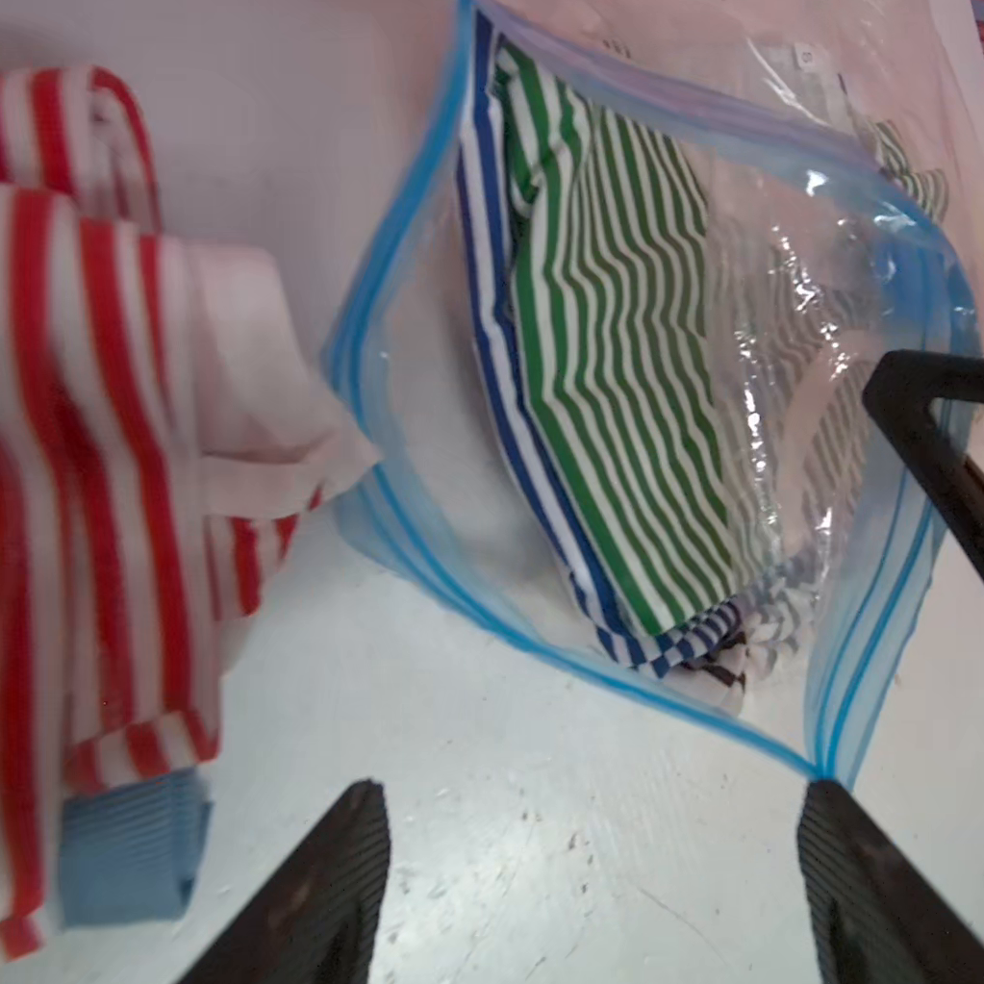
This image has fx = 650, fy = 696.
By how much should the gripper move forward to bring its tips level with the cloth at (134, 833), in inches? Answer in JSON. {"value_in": 0.6}
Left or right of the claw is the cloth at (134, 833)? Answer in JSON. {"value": "left"}
